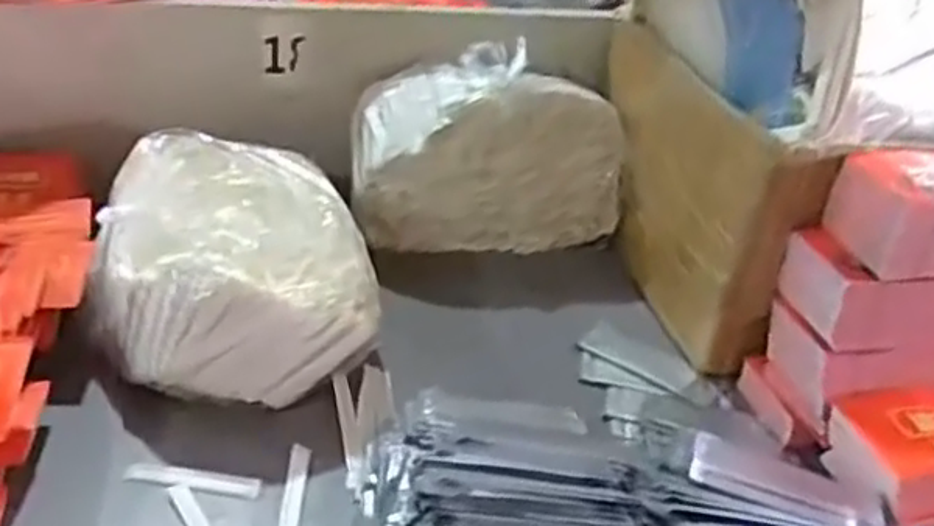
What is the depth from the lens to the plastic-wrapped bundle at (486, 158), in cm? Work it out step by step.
Edge pixels: (351, 145), (623, 145)
Actual span parallel to the image plane ≈ 26.1 cm
Span in the image = 623 − 351 = 272 px
Focal length ≈ 920 px
Distance = focal length × actual span ÷ span in the image = 920 × 26.1 ÷ 272 = 88.3 cm
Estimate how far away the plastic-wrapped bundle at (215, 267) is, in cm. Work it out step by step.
Edge pixels: (88, 286), (379, 286)
Actual span parallel to the image plane ≈ 23.1 cm
Span in the image = 379 − 88 = 291 px
Distance = focal length × actual span ÷ span in the image = 920 × 23.1 ÷ 291 = 73.0 cm
